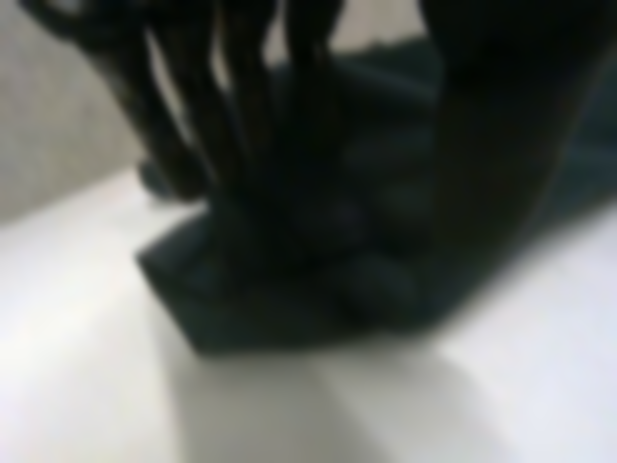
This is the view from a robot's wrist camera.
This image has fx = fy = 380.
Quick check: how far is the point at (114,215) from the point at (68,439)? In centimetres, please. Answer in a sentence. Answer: Measured point to point, the point at (114,215) and the point at (68,439) are 30.3 cm apart.
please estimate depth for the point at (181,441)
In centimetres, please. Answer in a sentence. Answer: The point at (181,441) is at a depth of 15.0 cm.
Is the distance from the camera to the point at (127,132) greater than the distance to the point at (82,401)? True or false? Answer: True
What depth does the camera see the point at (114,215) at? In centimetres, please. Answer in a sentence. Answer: Seen from the camera, the point at (114,215) lies at a depth of 42.3 cm.
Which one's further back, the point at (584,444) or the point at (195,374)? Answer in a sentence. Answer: Of the point at (584,444) and the point at (195,374), the more remote from the camera is the point at (195,374).
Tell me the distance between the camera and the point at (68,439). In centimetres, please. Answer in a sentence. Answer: From where the picture was taken, the point at (68,439) is about 16.5 cm away.
